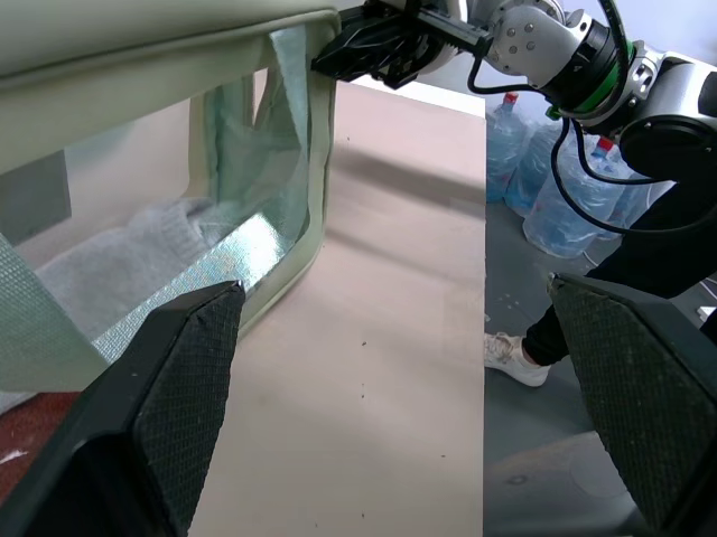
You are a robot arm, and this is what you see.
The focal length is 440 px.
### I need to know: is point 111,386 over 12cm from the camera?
no

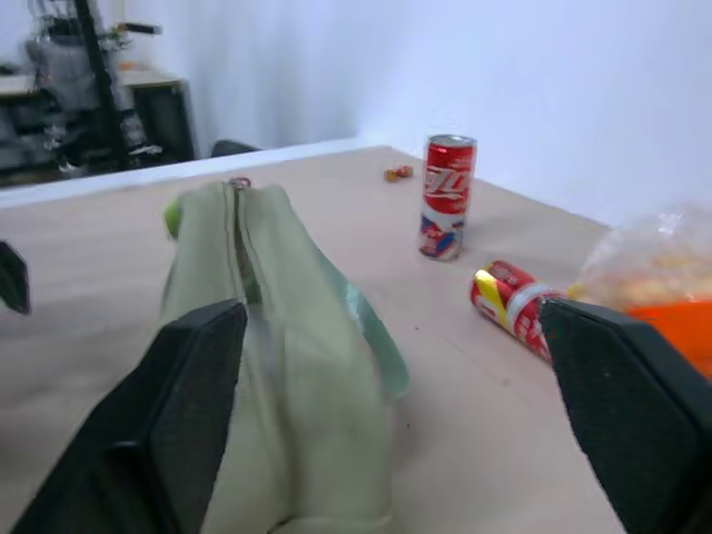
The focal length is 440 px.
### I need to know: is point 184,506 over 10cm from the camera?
no

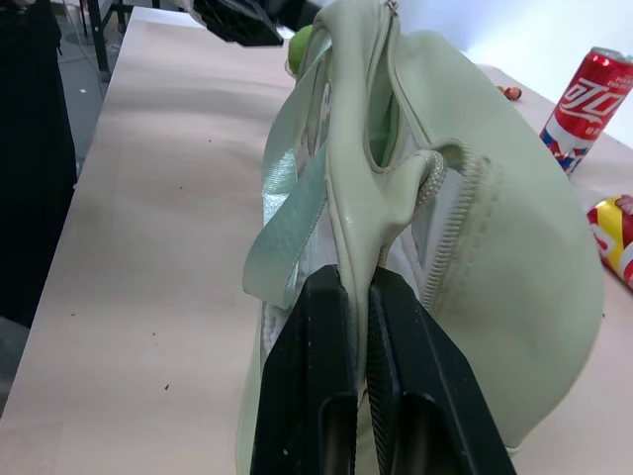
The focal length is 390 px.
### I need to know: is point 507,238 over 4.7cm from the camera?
yes

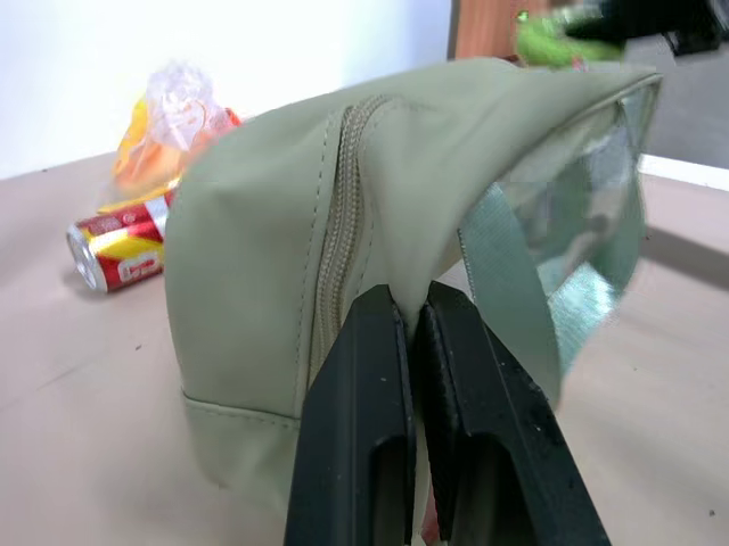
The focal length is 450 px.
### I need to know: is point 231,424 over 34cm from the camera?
no

